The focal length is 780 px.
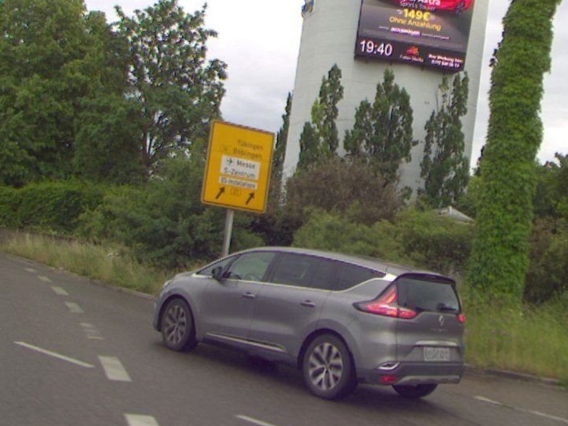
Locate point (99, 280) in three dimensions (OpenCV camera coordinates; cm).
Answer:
(-494, 175, 2108)

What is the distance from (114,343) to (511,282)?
9.69m

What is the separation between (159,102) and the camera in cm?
3210

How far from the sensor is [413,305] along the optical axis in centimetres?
848

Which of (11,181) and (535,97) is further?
(11,181)

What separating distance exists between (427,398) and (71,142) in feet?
107

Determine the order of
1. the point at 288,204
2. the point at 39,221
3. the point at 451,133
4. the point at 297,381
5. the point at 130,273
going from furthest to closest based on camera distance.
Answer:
the point at 451,133
the point at 39,221
the point at 288,204
the point at 130,273
the point at 297,381

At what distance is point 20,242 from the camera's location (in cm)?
2871

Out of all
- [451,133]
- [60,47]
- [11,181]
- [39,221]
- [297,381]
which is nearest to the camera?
[297,381]

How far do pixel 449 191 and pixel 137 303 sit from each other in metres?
40.1

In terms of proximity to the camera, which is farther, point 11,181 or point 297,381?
point 11,181

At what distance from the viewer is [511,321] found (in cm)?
1455

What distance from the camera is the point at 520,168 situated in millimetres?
17384

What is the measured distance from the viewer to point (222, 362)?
10.6 m

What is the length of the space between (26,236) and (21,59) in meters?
10.9

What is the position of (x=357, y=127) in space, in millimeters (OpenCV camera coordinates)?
(5188, -5727, 54866)

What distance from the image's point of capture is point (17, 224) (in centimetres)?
3454

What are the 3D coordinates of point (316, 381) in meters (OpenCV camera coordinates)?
(0.42, 2.11, 10.12)

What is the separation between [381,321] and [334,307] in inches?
26.9

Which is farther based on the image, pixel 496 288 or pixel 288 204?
pixel 288 204

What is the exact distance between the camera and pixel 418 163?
59811 millimetres

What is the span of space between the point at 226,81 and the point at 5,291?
21.7m

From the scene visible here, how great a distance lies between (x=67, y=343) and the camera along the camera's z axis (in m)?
10.3
